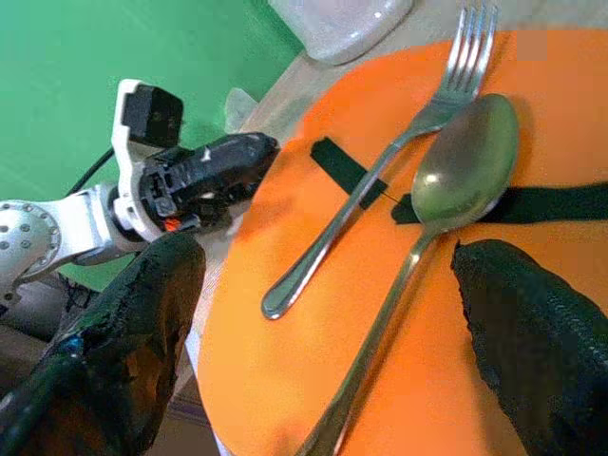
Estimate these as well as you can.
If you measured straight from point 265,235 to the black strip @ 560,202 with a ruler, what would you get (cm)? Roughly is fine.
17
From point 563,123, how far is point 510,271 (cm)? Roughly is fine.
10
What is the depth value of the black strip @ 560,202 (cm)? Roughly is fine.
13
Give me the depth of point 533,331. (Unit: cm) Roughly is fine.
7
